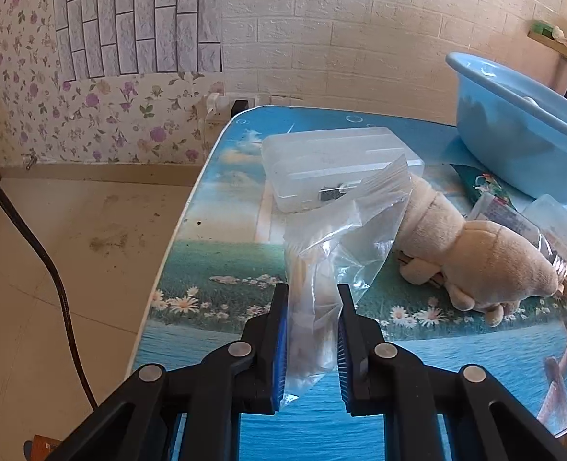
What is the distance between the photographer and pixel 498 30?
1.671 ft

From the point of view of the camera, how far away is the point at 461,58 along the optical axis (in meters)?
0.26

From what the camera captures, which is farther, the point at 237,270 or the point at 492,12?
the point at 492,12

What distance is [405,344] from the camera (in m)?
0.13

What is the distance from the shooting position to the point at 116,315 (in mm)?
720

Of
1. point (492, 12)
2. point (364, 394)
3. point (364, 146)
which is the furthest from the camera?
point (492, 12)

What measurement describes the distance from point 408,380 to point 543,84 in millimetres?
1063

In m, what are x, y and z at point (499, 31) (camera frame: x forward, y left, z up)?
(0.509, -0.588, 0.553)

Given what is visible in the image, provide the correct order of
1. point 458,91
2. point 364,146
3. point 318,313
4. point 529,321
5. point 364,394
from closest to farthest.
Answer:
point 364,394 < point 318,313 < point 529,321 < point 364,146 < point 458,91

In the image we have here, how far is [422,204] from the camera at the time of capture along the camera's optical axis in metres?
0.14

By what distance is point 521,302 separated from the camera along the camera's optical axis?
14.2cm

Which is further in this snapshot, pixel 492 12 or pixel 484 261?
pixel 492 12

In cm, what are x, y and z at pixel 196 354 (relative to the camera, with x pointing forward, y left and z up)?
(13.1, 4.4, -6.1)

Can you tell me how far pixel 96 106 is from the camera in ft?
2.76

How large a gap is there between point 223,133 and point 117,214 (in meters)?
0.89

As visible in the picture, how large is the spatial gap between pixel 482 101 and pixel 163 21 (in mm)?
829

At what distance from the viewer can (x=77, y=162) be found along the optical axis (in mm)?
1040

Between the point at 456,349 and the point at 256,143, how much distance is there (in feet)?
0.77

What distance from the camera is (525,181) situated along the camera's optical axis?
0.669 feet

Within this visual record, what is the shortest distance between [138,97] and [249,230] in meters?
0.89

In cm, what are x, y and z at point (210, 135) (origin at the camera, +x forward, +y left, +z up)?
(91.1, 24.3, 30.5)

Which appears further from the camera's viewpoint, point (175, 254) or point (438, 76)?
point (438, 76)

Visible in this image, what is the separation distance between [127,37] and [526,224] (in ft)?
3.31
